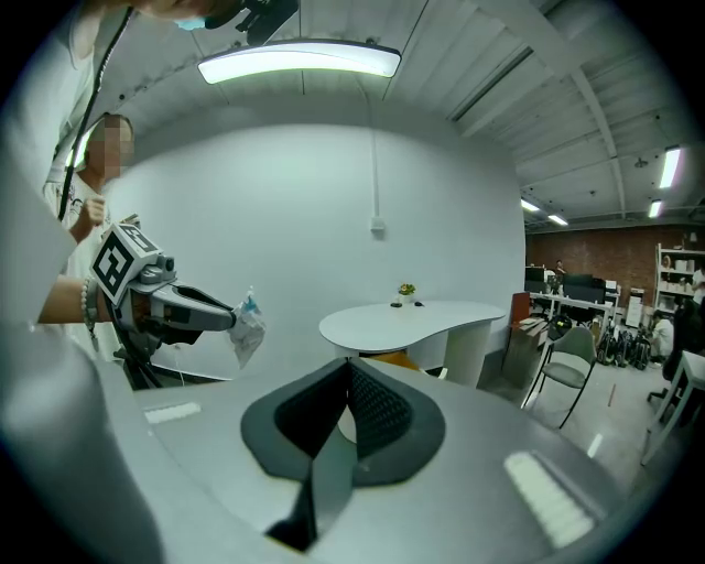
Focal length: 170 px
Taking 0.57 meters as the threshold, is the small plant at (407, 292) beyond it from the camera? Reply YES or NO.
YES.
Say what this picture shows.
It is a fisheye view past a gripper's dark jaws into a white-walled office, where a second hand-held gripper with a black-and-white marker cube holds a crumpled, see-through item.
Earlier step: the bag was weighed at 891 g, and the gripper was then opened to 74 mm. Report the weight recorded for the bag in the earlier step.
The bag was weighed at 891 g.
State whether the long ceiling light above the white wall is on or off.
The long ceiling light is on.
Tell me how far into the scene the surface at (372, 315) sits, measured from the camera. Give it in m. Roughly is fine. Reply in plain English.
The surface at (372, 315) sits about 1.0 meters away.
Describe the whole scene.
A wide fisheye view looks past dark gripper jaws toward a curved white table with a small potted plant against a white wall. On the left, a hand works another gripper holding a crumpled, see-through item, and a person with a blurred face stands behind it. On the right, the room opens into an office with chairs, desks, monitors, shelves and a brick-coloured back wall.
